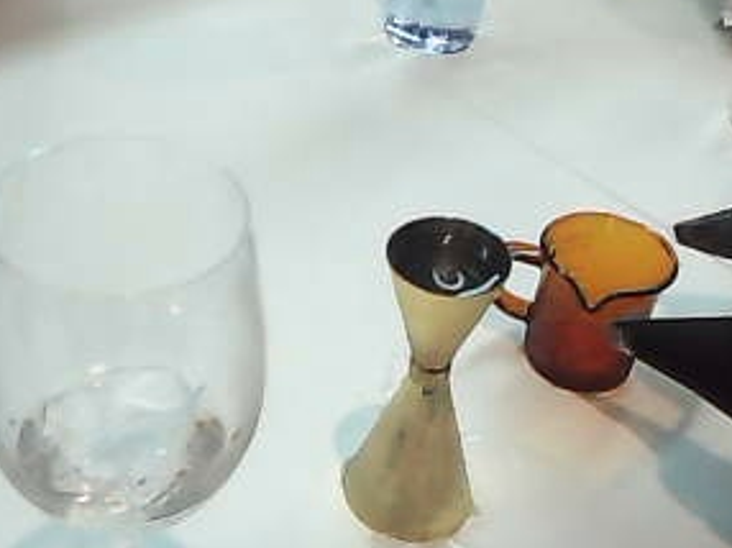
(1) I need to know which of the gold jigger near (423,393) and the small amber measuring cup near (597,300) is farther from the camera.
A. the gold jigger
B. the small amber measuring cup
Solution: B
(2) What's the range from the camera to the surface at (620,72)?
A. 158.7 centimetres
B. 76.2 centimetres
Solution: B
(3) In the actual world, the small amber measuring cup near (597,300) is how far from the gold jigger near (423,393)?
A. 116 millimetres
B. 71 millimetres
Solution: A
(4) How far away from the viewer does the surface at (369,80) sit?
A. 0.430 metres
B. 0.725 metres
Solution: B
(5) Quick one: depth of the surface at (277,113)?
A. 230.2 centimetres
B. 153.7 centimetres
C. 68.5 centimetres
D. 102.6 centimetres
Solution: C
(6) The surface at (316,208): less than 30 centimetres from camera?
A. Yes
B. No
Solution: B
